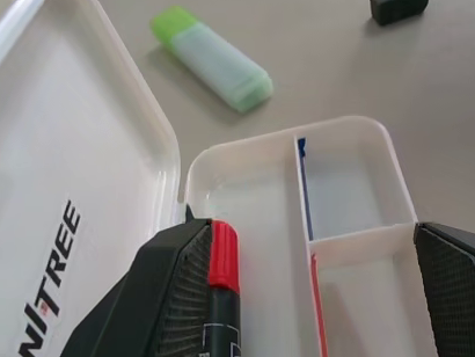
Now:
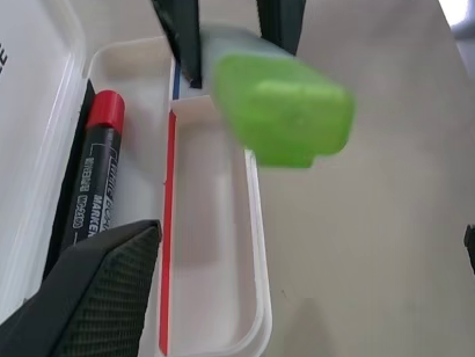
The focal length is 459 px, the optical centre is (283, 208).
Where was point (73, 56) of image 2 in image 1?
[164, 174]
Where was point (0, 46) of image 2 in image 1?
[69, 206]
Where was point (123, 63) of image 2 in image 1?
[227, 170]
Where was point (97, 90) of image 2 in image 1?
[198, 216]
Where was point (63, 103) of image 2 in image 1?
hidden
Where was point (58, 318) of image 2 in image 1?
on the gripper
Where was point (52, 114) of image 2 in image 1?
hidden
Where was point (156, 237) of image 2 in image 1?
on the gripper
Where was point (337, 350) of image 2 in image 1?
out of view
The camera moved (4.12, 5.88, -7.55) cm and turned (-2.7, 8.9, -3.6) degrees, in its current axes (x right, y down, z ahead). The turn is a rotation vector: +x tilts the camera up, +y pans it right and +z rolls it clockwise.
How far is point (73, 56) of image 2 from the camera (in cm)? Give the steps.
Match in image 1: (164, 174)
Lens distortion: small
Without the rotation = (164, 174) rotated by (2.7, -8.9, 3.6) degrees = (87, 139)
Parallax in y = 139 - 56 = 83 px
Pixels from centre = 139 - 208 = -69 px
Depth = (focal length * move down - pixels from centre * move ahead) / parallax = (459 * 5.88 - (-69) * (-7.55)) / 83 = (2698.92 - 520.95) / 83 = 2177.97 / 83 = 26.2 cm
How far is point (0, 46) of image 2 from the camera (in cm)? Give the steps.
Match in image 1: (69, 206)
Lens distortion: small
Without the rotation = (69, 206) rotated by (2.7, -8.9, 3.6) degrees = (-25, 166)
Parallax in y = 166 - 46 = 120 px
Pixels from centre = 166 - 208 = -42 px
Depth = (focal length * move down - pixels from centre * move ahead) / parallax = (459 * 5.88 - (-42) * (-7.55)) / 120 = (2698.92 - 317.1) / 120 = 2381.82 / 120 = 19.8 cm
